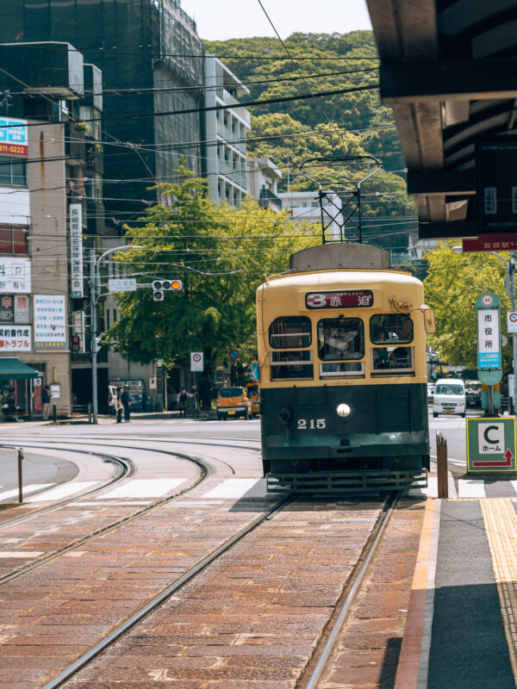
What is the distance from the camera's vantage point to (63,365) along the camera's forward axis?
189 ft

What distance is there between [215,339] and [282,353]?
40228mm

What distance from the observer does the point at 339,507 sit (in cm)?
1510

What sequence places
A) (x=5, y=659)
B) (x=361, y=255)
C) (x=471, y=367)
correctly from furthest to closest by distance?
1. (x=471, y=367)
2. (x=361, y=255)
3. (x=5, y=659)

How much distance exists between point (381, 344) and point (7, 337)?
42.8 meters

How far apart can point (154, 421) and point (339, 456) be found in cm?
3677

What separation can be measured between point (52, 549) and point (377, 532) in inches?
152

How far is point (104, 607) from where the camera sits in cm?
894

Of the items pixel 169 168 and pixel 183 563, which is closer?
pixel 183 563

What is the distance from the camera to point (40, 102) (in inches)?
2293

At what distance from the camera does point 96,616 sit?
28.2ft

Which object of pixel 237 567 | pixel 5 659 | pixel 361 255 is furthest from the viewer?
pixel 361 255

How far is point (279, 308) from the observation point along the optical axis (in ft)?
51.5

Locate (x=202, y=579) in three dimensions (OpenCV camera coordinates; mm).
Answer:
(-533, 2251, 10094)

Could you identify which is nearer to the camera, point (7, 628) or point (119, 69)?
point (7, 628)

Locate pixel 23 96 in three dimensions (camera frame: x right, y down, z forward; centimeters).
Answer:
(-1281, -1356, 5744)

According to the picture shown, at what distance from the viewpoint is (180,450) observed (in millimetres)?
28031

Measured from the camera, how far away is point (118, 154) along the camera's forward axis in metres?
71.9

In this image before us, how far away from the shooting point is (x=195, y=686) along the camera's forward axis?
662 cm

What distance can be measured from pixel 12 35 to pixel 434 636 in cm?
7550

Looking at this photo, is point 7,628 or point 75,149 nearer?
point 7,628

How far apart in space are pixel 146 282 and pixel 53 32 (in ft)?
93.4

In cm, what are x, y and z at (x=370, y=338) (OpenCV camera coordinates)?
(165, -10, 1554)
